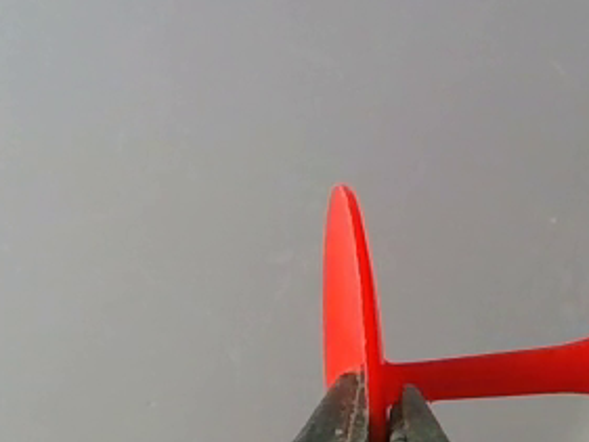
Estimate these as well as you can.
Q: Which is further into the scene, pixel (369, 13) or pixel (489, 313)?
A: pixel (489, 313)
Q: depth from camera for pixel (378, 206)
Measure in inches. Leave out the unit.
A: 20.4
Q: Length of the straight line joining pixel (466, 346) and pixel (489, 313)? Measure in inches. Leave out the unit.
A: 1.1
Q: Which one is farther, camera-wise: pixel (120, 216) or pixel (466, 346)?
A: pixel (466, 346)
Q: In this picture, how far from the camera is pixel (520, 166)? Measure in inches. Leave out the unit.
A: 21.0
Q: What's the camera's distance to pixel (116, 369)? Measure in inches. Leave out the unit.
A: 20.1
